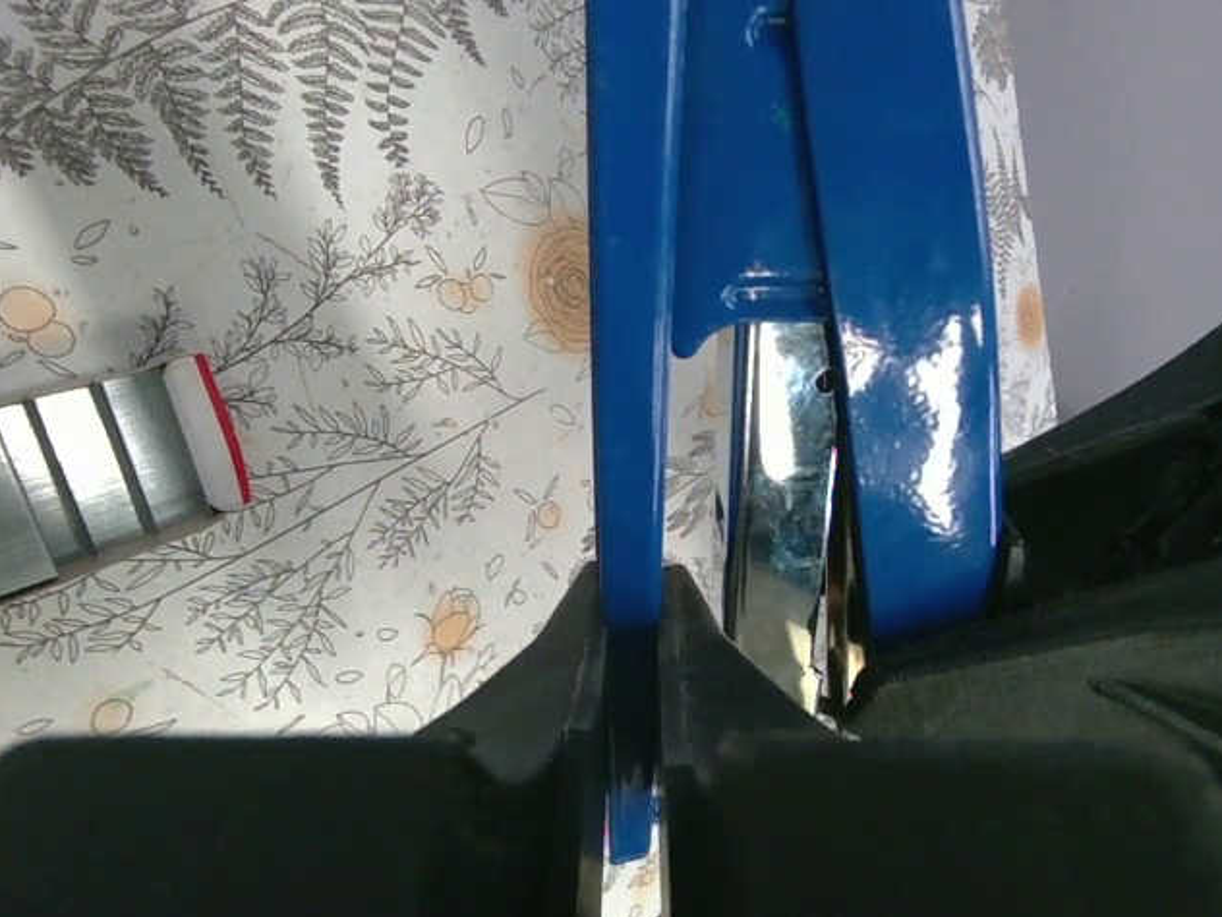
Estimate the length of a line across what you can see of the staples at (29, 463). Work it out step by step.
Real size ~ 3.4 cm
Edges: (4, 406), (71, 556)
Size in pixels = sqrt((71 - 4)**2 + (556 - 406)**2) = 164 px
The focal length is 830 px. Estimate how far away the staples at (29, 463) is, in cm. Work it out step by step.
Depth = focal length * real size / size in pixels = 830 * 3.4 / 164 = 17.2 cm
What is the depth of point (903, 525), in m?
0.110
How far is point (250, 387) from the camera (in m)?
0.209
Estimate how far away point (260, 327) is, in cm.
21.1
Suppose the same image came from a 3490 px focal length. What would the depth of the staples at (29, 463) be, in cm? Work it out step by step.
Depth = focal length * real size / size in pixels = 3490 * 3.4 / 164 = 72.4 cm
